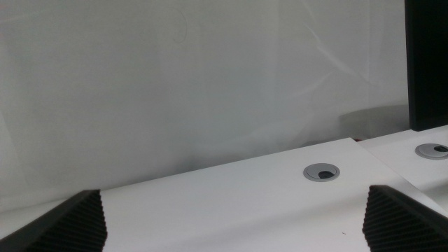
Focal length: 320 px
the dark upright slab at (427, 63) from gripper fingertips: 15 inches.
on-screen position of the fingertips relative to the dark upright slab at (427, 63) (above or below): Below.
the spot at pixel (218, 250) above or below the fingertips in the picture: Below.
